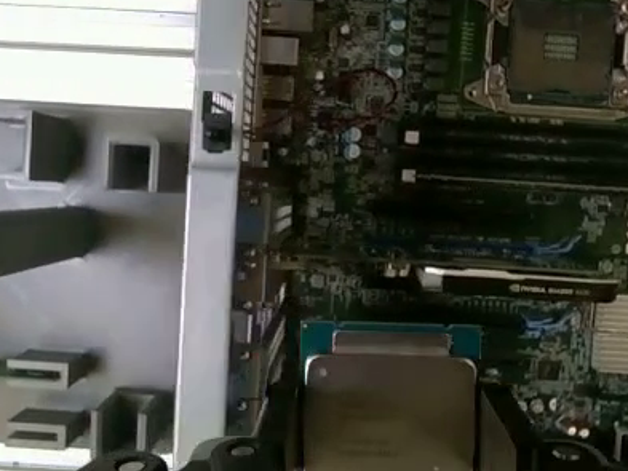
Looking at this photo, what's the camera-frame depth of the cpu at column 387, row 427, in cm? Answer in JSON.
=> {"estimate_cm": 15.9}
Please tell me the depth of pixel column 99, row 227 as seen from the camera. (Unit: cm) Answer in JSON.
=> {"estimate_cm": 38.0}
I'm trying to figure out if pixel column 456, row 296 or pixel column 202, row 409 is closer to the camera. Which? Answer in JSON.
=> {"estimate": "pixel column 202, row 409"}
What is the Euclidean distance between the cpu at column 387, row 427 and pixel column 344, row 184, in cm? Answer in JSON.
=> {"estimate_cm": 21.1}
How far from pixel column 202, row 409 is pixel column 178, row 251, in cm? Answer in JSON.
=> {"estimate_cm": 17.9}
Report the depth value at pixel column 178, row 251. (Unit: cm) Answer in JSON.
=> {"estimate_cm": 38.0}
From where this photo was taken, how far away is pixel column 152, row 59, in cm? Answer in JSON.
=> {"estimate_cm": 37.7}
